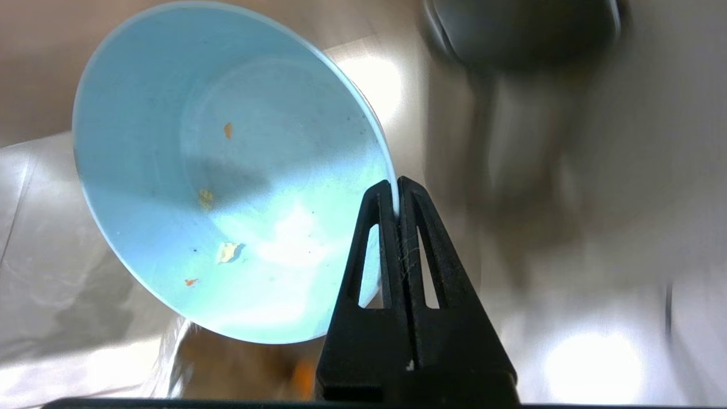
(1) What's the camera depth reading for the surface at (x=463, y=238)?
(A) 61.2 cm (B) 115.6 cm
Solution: A
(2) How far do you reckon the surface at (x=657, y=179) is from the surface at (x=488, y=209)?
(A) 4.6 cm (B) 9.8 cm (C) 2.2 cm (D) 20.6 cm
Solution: D
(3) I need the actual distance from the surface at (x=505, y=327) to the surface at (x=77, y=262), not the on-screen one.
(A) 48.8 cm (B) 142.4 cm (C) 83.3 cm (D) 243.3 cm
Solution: C
